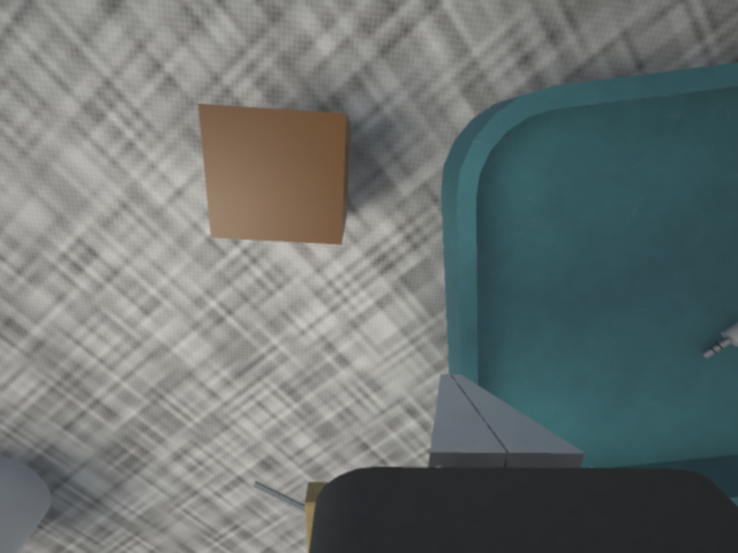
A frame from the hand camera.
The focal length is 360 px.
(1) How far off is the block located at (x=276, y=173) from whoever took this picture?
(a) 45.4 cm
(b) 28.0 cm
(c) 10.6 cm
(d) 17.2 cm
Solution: (c)
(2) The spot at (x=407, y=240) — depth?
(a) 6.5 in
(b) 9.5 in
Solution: (a)
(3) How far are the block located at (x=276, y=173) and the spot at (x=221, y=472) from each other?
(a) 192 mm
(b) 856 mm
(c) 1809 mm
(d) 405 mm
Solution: (a)
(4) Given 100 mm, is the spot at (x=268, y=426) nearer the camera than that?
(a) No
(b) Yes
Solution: (a)
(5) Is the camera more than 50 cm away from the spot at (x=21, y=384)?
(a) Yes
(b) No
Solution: (b)
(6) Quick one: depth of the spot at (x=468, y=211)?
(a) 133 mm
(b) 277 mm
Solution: (a)
